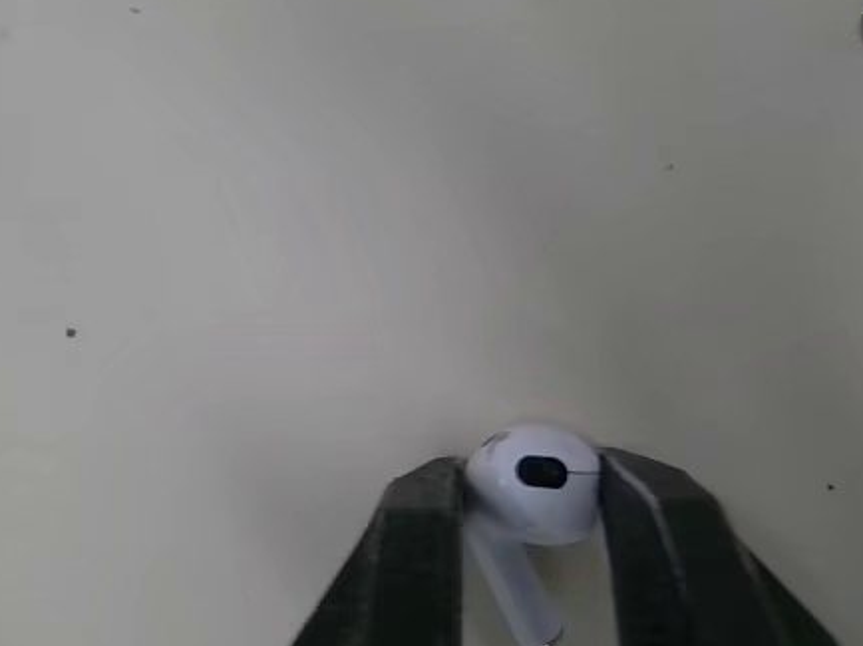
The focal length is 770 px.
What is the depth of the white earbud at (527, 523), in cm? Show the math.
Actual size ≈ 2.8 cm
Edge pixels: (518, 640), (536, 424)
Size in the image = √((536 − 518)² + (640 − 424)²) = 217 px
Depth = focal length × actual size / size in the image = 770 × 2.8 / 217 = 9.9 cm
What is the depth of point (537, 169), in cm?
9.9
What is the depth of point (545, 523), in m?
0.094
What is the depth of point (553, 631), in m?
0.101
